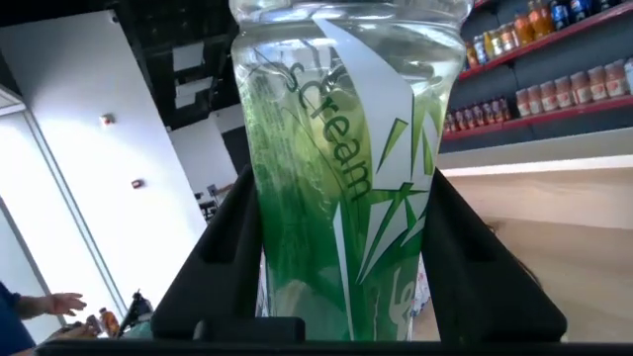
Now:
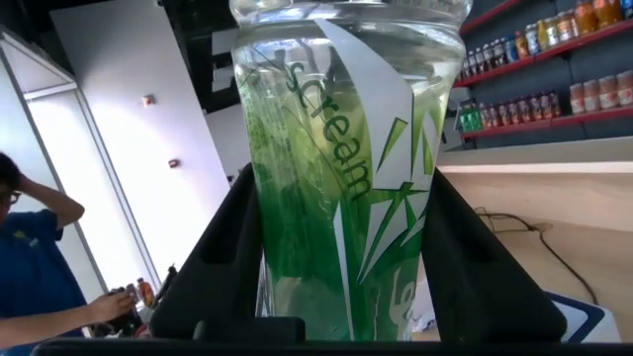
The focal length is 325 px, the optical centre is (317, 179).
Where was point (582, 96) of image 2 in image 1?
[527, 100]
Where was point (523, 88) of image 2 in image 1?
[476, 94]
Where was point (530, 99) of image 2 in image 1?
[483, 104]
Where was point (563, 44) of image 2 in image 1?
[507, 54]
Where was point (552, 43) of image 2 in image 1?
[497, 52]
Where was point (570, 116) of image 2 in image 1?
[518, 119]
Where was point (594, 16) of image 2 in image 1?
[531, 28]
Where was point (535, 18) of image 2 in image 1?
[481, 30]
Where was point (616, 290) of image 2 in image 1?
[558, 279]
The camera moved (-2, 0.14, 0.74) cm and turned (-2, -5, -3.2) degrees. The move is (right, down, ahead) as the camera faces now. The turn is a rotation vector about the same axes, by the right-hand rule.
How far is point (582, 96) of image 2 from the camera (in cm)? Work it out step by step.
Match in image 1: (527, 100)
Lens distortion: small
Without the rotation = (527, 100) rotated by (2, 5, 3.2) degrees = (577, 96)
Parallax in x = 577 - 582 = -5 px, too small to triangulate
Depth by eye ≈ 186.0 cm
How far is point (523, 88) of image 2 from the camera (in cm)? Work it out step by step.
Match in image 1: (476, 94)
Lens distortion: small
Without the rotation = (476, 94) rotated by (2, 5, 3.2) degrees = (520, 88)
Parallax in x = 520 - 523 = -3 px, too small to triangulate
Depth by eye ≈ 229.2 cm
